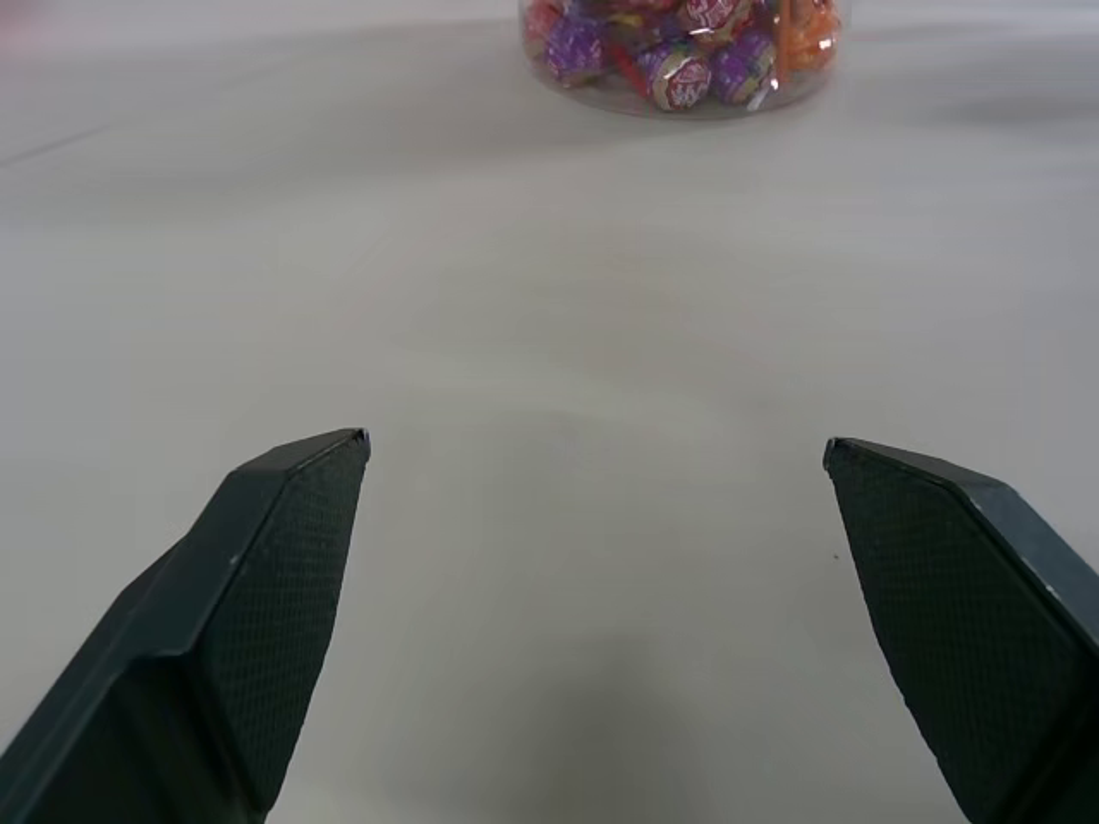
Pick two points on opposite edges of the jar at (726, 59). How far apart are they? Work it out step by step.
True size ≈ 13.2 cm
Opposite edges: (531, 59), (833, 59)
Apparent size = 833 - 531 = 302 px
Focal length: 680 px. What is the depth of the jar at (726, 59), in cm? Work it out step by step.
Distance = focal length * true size / apparent size = 680 * 13.2 / 302 = 29.7 cm
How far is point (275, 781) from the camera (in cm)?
6.9
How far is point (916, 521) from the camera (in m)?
0.078
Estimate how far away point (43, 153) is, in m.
0.293
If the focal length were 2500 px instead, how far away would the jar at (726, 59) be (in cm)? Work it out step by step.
Distance = focal length * true size / apparent size = 2500 * 13.2 / 302 = 109.3 cm
